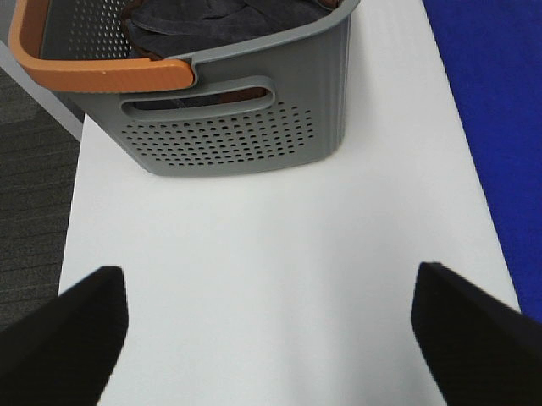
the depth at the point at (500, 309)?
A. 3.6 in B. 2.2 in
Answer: A
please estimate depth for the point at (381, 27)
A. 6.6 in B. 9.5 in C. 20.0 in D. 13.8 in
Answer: C
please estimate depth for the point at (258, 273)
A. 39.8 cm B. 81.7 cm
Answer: A
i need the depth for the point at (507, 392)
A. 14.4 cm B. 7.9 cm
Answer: B
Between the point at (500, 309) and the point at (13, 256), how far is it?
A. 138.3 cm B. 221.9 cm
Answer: A
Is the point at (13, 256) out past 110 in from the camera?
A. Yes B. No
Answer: B
